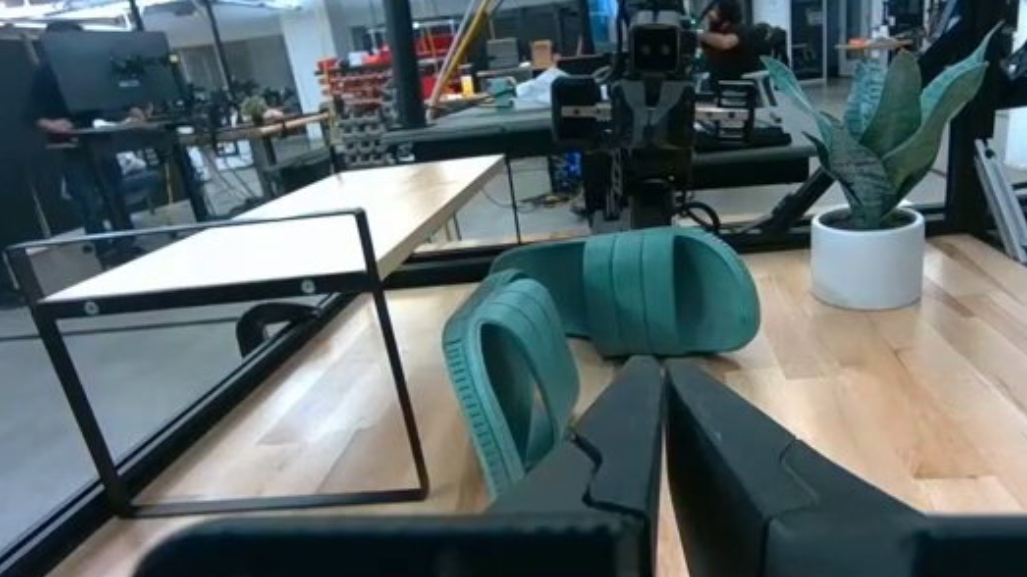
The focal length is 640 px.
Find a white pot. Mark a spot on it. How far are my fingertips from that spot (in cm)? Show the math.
Where the fingertips would meet: at (661, 384), depth ≈ 11.0 cm
White pot: at (864, 260), depth ≈ 52.4 cm
Forward = object depth - fingertip depth = 52.4 - 11.0 = 41.4 cm
Right of the fingertips ≈ 20.6 cm
Down from the fingertips ≈ -3.0 cm
Straight-line distance = sqrt(forward^2 + right^2 + down^2) = sqrt(41.4^2 + 20.6^2 + (-3.0)^2) = 46.3 cm
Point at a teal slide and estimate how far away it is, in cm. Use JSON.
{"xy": [650, 287], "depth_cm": 44.3}
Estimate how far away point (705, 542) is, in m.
0.08
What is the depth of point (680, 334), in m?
0.47
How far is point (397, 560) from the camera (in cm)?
3.5
